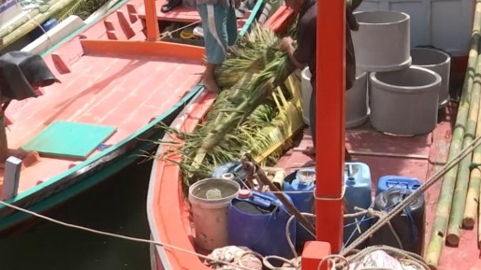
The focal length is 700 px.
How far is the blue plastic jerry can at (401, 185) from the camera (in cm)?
440.6
